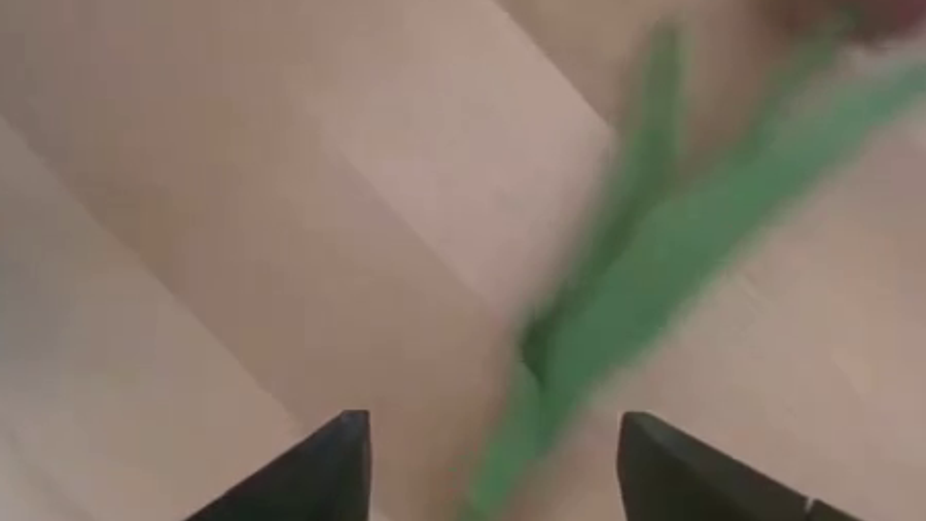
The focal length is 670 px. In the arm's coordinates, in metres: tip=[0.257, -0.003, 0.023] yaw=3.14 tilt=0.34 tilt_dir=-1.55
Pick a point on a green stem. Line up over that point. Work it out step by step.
Green stem: pixel (601, 338)
Where the gripper would land: (485, 414)
Gap right in the image ≈ 0.024 m
Gap up in the image ≈ 0.016 m
Image right, in the arm's axes = (cos(yaw), sin(yaw)) = (cos(3.14), sin(3.14)) = (-1.000, 0.002)
Image up, in the arm's axes = (-sin(yaw), cos(yaw)) = (-0.002, -1.000)
Move = gap right · image right + gap up · image up = 0.024 · (-1.000, 0.002) + 0.016 · (-0.002, -1.000) = (-0.024, -0.016) m
Goal = tip + move = (0.257, -0.003) + (-0.024, -0.016) = (0.233, -0.019) m
Distance to move = √((-0.024)² + (-0.016)²) = 0.029 m
Lined up before the move (within 0.02 m)? 0.029 ≥ 0.02, so no
